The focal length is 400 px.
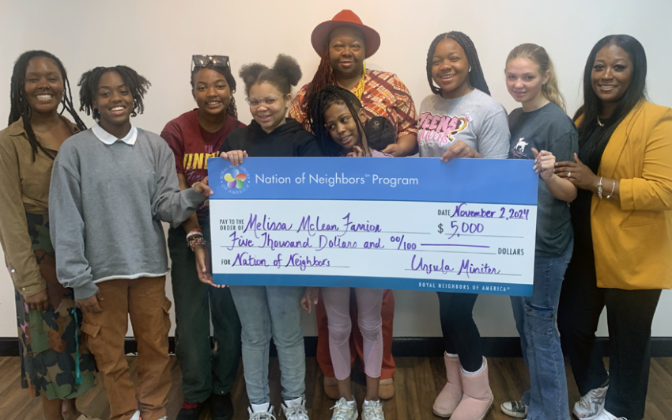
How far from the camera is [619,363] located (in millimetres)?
1632

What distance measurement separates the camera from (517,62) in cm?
151

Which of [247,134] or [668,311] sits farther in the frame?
[668,311]

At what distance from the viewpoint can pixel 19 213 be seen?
1.53m

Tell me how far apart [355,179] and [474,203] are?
44cm

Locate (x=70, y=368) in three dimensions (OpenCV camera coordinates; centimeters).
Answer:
(-109, 65, 166)

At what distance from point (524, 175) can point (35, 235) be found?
6.14ft

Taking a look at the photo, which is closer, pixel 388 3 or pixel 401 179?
pixel 401 179

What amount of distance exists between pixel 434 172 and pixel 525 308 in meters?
0.68

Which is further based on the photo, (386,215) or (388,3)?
(388,3)

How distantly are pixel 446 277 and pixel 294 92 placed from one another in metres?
1.19

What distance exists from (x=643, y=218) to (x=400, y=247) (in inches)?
36.2

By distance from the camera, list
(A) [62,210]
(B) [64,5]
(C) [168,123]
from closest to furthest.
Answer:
(A) [62,210] < (C) [168,123] < (B) [64,5]

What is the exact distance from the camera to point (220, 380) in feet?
6.12

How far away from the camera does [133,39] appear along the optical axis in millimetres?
2094

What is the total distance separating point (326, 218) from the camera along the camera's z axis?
154 centimetres

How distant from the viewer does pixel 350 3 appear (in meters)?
2.01

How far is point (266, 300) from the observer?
167cm

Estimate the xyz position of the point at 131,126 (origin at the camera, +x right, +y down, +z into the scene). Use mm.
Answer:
(-816, -335, 1607)

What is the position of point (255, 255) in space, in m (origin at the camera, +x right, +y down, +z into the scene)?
(-0.32, 0.18, 1.59)

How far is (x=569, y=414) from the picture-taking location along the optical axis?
1727 mm

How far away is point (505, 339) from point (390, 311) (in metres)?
0.79

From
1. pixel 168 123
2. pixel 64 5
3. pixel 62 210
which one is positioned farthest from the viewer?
pixel 64 5
